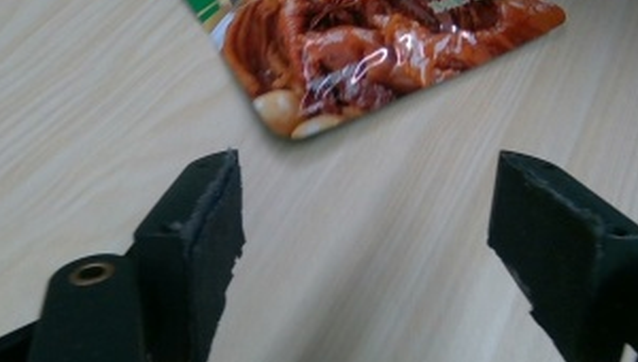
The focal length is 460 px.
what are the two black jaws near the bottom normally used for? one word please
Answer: gripping
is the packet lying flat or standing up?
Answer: lying flat
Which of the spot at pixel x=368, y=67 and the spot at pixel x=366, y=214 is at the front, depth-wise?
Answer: the spot at pixel x=366, y=214
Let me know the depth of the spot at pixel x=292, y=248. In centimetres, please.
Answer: 16.7cm
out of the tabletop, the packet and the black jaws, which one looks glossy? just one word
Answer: packet
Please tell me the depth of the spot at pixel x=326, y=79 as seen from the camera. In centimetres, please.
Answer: 19.5cm
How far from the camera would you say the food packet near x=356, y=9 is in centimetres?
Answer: 21.2cm
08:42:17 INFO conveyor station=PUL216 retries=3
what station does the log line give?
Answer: the log line gives the station as PUL216.
